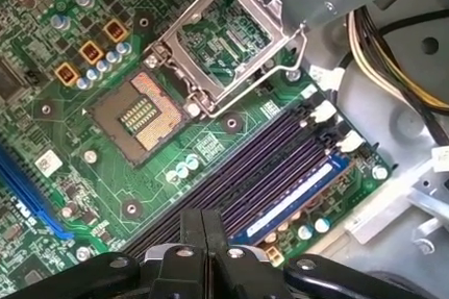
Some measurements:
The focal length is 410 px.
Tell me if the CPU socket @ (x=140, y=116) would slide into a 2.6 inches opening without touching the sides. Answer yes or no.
Yes
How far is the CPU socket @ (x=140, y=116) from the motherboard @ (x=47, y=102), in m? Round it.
0.05
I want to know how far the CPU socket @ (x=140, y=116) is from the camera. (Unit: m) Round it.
0.23
